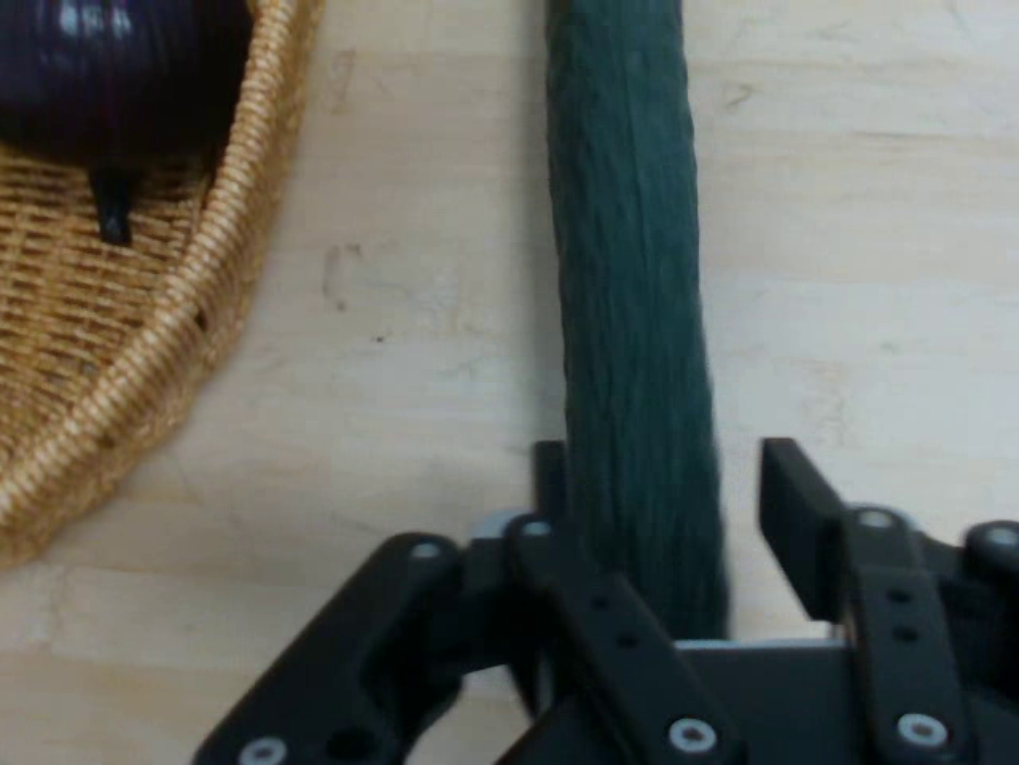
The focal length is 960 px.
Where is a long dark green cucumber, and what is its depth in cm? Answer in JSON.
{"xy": [629, 239], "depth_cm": 20.9}
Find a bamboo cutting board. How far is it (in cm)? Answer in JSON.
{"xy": [414, 367], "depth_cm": 27.7}
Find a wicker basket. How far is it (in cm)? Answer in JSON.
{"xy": [144, 367], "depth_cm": 20.6}
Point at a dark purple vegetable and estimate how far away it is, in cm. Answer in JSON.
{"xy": [96, 64], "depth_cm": 22.9}
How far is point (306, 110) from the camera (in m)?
0.308
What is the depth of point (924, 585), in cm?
12.0
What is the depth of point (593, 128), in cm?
21.8
